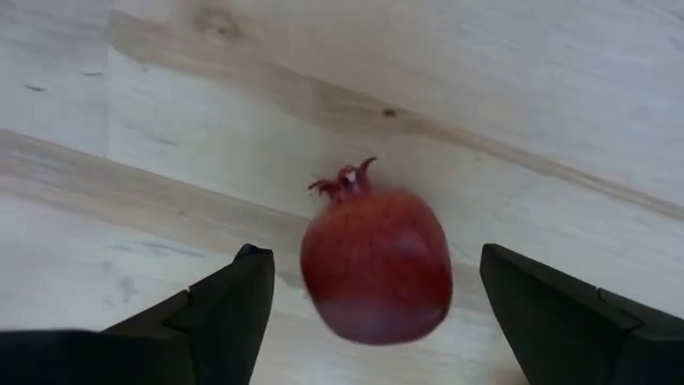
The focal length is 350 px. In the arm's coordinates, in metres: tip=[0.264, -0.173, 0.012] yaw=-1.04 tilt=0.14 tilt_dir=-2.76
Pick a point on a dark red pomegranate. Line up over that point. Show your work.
Dark red pomegranate: at (376, 265)
Where the gripper would land: (376, 256)
Offset right in the image: about -0.001 m
Offset up in the image: about 0.006 m, ignoring height (the point only appears below the landing spot because of the viewpoint)
Image right, in the arm's axes = (cos(yaw), sin(yaw)) = (cos(-1.04), sin(-1.04)) = (0.506, -0.862)
Image up, in the arm's axes = (-sin(yaw), cos(yaw)) = (0.862, 0.506)
Move = offset right * image right + offset up * image up = -0.001 * (0.506, -0.862) + 0.006 * (0.862, 0.506) = (0.005, 0.004) m
New position = tip + move = (0.264, -0.173) + (0.005, 0.004) = (0.269, -0.169) m
Length of the move = sqrt(0.005^2 + 0.004^2) = 0.006 m
Lined up to begin with (within 0.02 m)? 0.006 < 0.02, so yes
